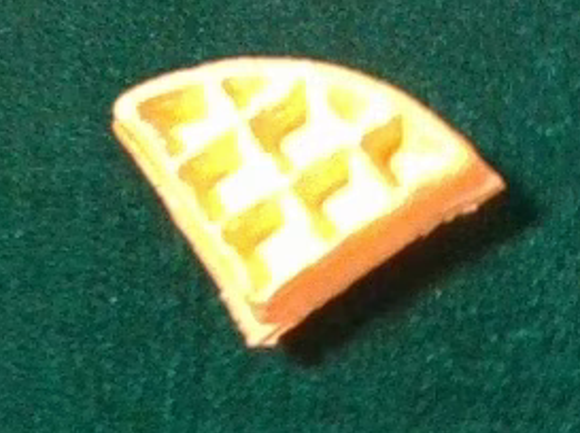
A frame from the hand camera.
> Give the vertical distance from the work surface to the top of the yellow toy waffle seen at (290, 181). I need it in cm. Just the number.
3.6
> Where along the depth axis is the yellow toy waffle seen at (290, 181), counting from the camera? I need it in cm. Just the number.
36.3
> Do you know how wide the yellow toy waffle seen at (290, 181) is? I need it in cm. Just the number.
7.3
